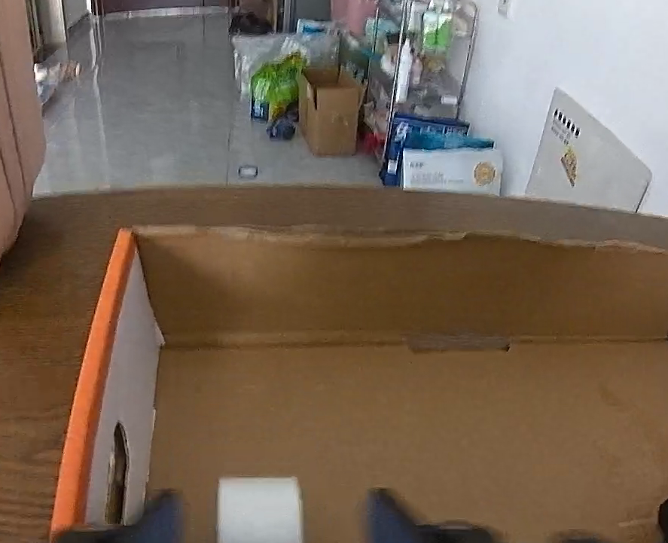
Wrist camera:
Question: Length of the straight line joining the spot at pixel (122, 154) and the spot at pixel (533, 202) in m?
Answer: 1.99 m

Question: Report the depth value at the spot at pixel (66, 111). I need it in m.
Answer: 2.43 m

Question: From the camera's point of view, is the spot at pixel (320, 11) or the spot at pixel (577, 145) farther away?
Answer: The spot at pixel (320, 11)

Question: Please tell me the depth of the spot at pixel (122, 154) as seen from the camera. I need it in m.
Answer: 2.11 m

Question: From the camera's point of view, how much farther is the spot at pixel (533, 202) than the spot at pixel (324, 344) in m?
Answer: 0.15 m

